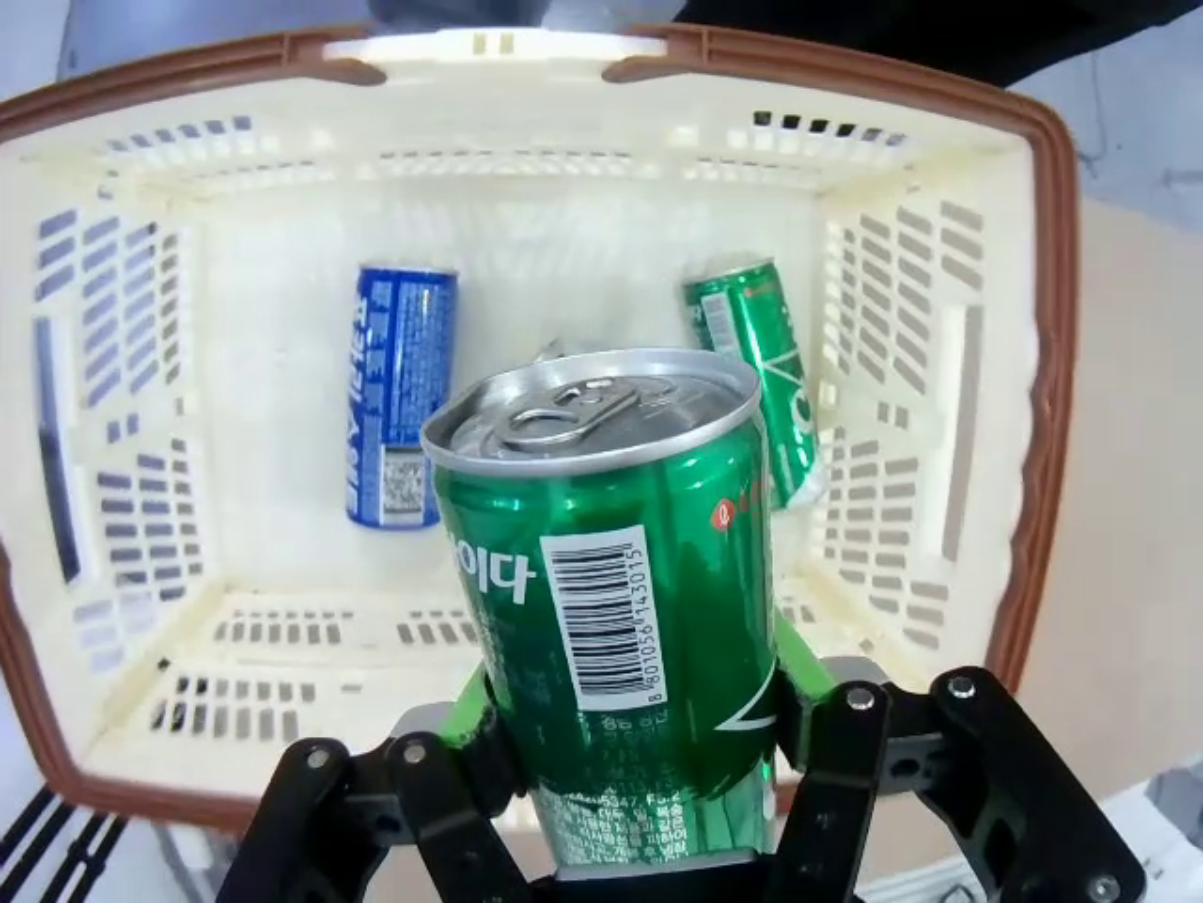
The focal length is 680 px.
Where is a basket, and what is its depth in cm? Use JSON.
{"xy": [202, 616], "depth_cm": 33.7}
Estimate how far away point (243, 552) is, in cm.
37.7
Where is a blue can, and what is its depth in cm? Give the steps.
Pixel: (403, 333)
Edge pixels: (388, 529), (408, 270)
Apparent size = sqrt((408 - 388)^2 + (529 - 270)^2) = 260 px
Actual size: about 13.0 cm
Depth = focal length * actual size / apparent size = 680 * 13.0 / 260 = 34.0 cm
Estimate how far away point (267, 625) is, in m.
0.340
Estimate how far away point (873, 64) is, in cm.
17.1
